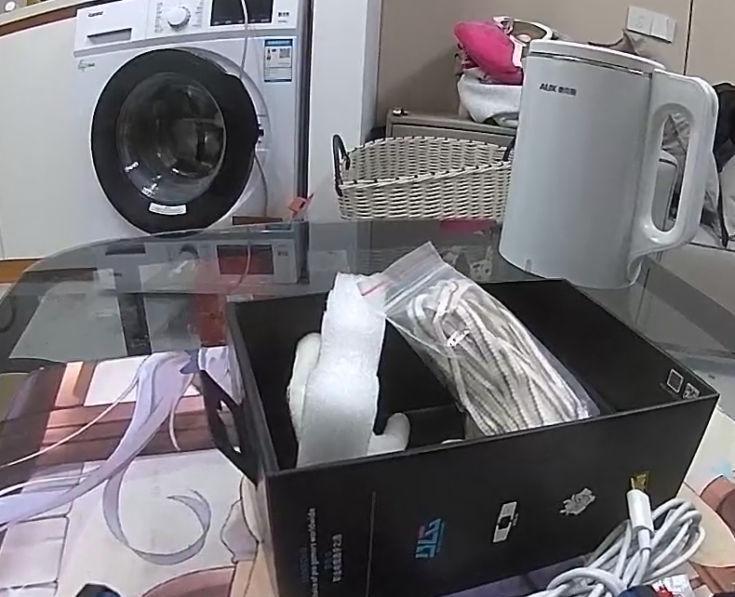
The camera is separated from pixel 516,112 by 1.497 m.
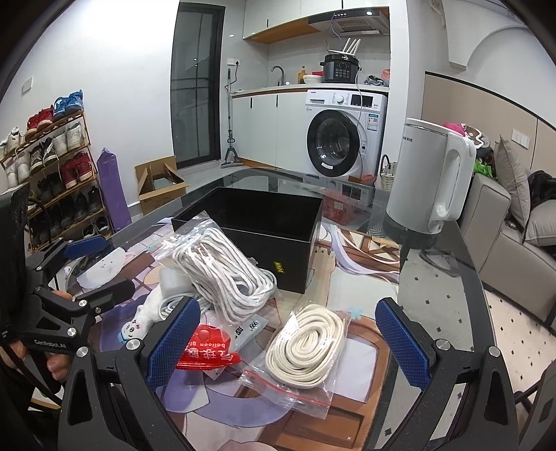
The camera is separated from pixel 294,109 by 1.559 m.
